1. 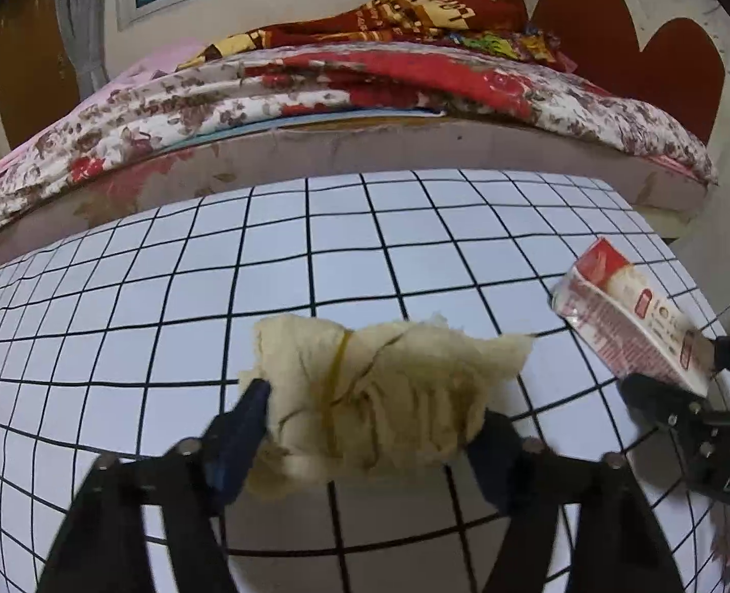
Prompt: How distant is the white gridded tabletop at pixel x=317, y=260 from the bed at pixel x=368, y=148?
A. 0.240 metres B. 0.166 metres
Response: B

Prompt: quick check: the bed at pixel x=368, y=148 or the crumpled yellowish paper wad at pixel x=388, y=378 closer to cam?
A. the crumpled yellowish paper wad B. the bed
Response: A

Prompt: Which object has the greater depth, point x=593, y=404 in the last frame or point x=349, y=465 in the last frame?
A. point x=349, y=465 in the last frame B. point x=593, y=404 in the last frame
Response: B

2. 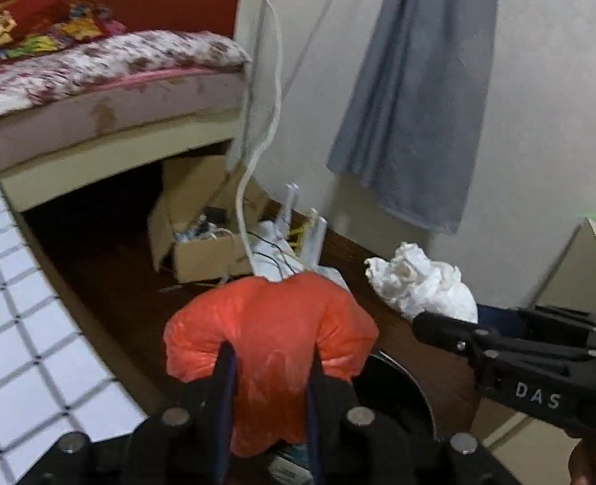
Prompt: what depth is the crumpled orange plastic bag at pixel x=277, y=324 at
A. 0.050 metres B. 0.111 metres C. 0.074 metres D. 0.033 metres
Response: B

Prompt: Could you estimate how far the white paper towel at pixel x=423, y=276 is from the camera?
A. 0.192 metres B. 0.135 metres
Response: A

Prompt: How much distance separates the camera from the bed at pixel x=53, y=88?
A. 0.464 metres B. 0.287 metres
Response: A

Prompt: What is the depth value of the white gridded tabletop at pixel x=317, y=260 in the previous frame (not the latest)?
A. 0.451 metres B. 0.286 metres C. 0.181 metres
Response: C

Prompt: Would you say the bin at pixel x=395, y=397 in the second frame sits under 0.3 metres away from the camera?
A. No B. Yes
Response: A

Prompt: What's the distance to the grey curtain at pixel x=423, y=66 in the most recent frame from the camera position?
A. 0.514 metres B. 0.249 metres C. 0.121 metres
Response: A

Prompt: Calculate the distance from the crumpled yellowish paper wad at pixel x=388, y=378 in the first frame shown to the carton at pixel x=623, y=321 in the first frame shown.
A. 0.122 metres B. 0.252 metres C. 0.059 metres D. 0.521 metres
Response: A

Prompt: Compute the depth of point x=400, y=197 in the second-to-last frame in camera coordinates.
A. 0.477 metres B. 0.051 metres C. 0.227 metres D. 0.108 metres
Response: C

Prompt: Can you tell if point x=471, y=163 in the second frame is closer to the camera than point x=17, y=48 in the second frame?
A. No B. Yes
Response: B

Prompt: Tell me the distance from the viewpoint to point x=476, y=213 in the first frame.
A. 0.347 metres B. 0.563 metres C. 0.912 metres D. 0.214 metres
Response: D

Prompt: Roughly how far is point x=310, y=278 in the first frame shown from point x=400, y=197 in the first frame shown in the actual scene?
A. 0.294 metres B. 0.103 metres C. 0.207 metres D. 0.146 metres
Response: B

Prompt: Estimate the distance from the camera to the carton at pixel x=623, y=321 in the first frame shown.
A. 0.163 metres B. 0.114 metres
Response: B

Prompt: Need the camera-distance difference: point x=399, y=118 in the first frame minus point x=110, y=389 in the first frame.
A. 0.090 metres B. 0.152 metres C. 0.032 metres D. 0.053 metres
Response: B

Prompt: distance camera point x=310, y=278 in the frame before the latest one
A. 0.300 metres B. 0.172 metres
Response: B

